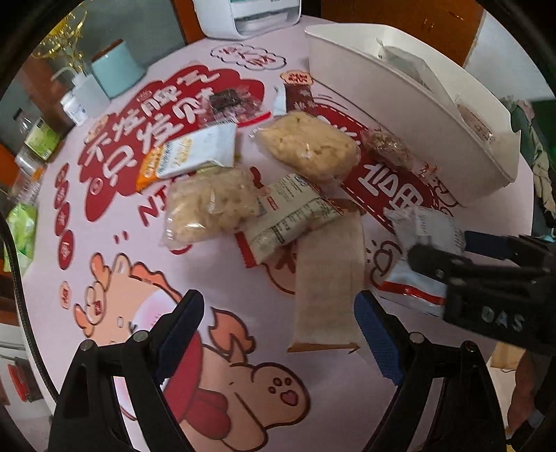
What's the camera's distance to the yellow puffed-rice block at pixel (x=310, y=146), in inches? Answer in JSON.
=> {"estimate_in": 7.0}
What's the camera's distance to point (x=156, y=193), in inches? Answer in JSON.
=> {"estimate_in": 8.3}
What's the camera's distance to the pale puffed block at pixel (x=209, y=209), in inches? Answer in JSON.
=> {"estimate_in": 6.1}
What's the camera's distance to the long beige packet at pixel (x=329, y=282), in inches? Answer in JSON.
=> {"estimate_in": 6.4}
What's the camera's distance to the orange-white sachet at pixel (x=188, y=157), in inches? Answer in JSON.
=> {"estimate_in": 7.0}
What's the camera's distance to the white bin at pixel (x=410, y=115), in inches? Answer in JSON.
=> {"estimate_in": 6.7}
